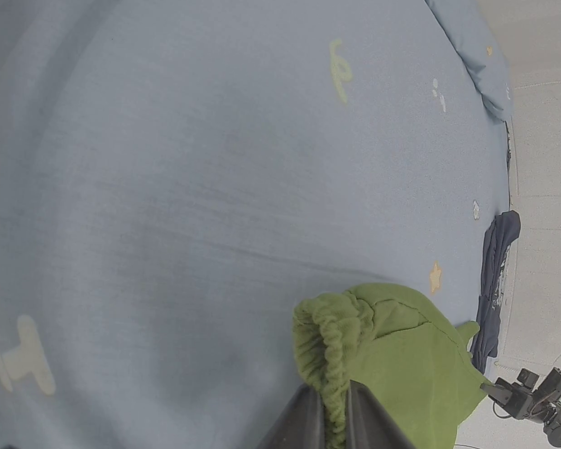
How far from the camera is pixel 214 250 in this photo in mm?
101

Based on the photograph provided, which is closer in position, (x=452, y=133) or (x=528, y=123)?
(x=452, y=133)

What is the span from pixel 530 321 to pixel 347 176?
0.947 meters

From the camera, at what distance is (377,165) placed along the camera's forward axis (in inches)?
6.46

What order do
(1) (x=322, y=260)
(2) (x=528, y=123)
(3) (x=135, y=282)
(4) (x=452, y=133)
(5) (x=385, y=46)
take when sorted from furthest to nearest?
1. (2) (x=528, y=123)
2. (4) (x=452, y=133)
3. (5) (x=385, y=46)
4. (1) (x=322, y=260)
5. (3) (x=135, y=282)

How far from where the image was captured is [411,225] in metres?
0.191

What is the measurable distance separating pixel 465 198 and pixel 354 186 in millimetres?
276

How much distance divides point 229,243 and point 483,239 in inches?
20.21

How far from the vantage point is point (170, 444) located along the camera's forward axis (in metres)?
0.078

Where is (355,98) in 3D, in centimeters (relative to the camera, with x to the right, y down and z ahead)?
(4.9, -9.1, 15.4)

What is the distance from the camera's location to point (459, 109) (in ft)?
0.995

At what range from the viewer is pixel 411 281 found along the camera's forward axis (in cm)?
18.9

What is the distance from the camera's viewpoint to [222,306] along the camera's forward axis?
100 millimetres

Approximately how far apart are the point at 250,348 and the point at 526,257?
990mm

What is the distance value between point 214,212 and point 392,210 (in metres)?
0.136

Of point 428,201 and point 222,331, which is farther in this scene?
point 428,201

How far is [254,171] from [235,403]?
11.3cm

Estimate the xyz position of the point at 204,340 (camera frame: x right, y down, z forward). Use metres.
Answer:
(-0.035, 0.048, 0.094)

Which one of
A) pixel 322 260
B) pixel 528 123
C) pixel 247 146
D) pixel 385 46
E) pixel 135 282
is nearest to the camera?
pixel 135 282

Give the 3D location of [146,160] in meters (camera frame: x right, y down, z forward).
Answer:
(-0.052, -0.025, 0.087)

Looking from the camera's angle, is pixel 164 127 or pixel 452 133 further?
pixel 452 133

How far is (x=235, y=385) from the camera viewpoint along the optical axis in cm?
9.9

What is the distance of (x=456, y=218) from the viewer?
0.264 m
